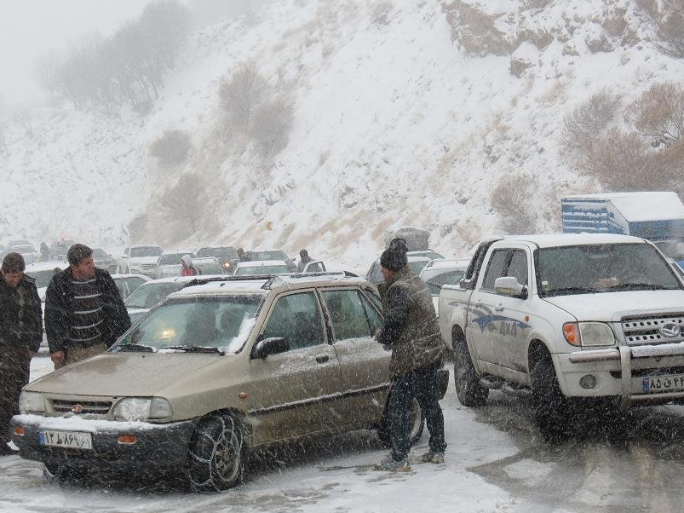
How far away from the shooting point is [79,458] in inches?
272

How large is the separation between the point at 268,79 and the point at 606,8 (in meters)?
33.1

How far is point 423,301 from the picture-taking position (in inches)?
298

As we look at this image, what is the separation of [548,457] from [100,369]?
360 cm

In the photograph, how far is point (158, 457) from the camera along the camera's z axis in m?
6.68

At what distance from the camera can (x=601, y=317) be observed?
26.7ft

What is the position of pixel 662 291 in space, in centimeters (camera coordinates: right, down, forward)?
(284, 31, 881)

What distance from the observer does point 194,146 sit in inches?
3001

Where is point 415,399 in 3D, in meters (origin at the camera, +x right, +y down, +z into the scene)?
(0.66, 1.28, 8.94)

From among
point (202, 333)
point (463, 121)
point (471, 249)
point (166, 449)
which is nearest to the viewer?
point (166, 449)

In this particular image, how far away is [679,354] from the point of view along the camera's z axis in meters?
8.01

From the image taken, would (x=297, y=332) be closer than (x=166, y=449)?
No

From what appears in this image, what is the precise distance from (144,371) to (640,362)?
3.90 meters

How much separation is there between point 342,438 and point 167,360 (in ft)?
7.92

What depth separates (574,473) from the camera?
735 cm

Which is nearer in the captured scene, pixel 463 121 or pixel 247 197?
pixel 463 121

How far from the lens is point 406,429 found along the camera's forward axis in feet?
25.0

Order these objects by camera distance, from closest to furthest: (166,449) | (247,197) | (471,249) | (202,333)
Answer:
1. (166,449)
2. (202,333)
3. (471,249)
4. (247,197)

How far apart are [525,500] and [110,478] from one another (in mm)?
3181

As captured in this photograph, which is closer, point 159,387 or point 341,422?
point 159,387

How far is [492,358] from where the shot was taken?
393 inches

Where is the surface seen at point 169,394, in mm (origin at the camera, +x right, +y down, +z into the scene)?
(-1168, 940, 6755)

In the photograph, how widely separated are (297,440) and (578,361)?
2.35 metres
